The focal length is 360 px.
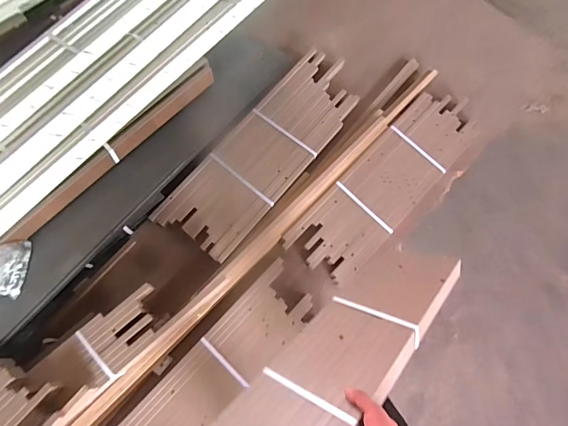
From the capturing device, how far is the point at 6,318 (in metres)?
0.959

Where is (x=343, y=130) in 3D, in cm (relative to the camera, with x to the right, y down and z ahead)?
(22.2, -30.6, 136.4)

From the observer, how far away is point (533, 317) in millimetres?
1410

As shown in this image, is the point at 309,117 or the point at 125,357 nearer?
the point at 125,357

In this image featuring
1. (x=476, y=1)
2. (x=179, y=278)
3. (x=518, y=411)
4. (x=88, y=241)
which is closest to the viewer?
(x=88, y=241)

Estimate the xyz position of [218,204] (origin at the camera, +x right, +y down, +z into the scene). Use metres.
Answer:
(-0.223, -0.028, 1.216)

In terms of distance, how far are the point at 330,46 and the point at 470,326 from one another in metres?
1.214

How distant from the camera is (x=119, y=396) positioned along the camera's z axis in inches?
41.49

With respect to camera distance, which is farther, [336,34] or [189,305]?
[336,34]

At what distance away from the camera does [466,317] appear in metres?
1.346

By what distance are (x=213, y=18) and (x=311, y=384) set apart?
1.103 m

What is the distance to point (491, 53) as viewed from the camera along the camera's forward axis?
5.574ft

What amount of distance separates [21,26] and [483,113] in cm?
180.1

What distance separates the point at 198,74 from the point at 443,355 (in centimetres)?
128.3

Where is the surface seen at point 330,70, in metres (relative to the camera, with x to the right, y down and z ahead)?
(0.184, -0.572, 1.465)

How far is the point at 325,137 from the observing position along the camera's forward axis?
4.389ft

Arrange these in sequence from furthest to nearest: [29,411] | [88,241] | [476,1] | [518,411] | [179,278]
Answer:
[476,1] > [518,411] > [179,278] > [88,241] > [29,411]

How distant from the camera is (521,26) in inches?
66.05

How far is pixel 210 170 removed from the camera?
1236 millimetres

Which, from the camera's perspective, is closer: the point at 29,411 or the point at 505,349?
the point at 29,411

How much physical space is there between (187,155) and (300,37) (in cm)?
73.7

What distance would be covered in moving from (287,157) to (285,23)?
62.3 cm

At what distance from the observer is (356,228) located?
1251 millimetres
